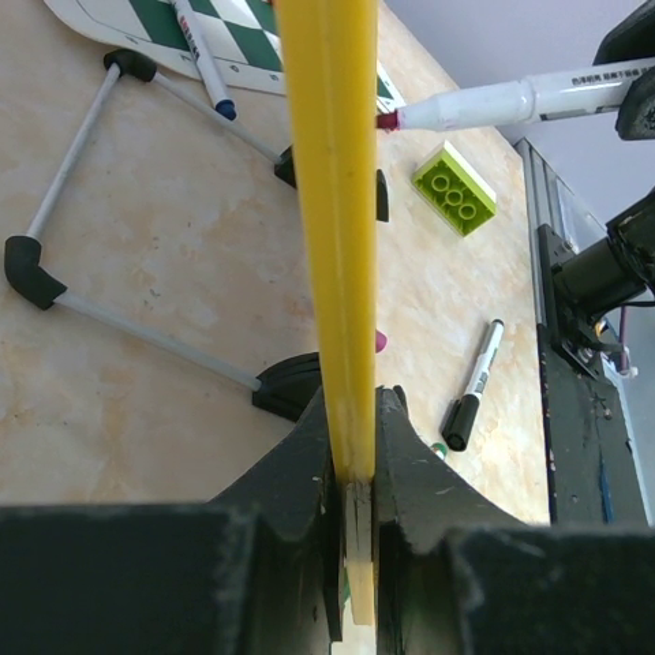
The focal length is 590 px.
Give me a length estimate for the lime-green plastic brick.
0.068 meters
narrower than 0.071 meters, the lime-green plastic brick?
yep
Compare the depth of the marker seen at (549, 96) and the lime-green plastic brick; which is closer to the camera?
the marker
